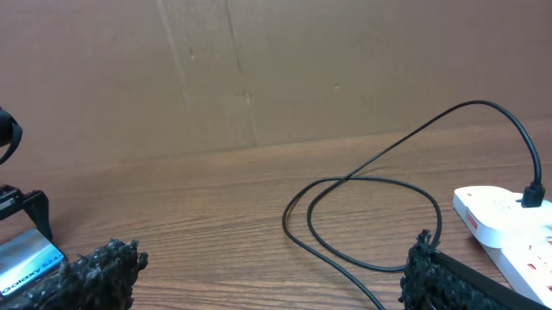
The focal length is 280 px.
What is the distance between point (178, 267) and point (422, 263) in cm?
33.4

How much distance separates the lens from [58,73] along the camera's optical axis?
0.66 m

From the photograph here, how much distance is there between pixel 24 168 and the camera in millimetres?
810

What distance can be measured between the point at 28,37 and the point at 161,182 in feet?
1.54

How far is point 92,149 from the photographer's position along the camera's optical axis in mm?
743

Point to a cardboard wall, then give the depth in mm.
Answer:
(260, 69), 589 mm

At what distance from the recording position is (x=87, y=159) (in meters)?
0.76

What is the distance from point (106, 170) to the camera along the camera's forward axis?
70.5 centimetres

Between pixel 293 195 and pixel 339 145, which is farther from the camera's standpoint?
pixel 339 145

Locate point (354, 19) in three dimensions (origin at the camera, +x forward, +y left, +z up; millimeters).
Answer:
(523, -153, 253)

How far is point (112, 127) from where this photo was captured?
2.312 ft

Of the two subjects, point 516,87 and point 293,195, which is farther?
point 516,87

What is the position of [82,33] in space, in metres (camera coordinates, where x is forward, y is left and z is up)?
(0.613, 0.422, 0.267)

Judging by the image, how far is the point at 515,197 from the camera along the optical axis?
27.4cm

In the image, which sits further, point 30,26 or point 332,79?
point 30,26

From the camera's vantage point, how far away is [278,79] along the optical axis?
59.2 cm

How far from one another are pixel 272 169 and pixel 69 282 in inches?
19.09

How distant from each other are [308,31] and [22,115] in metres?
0.77
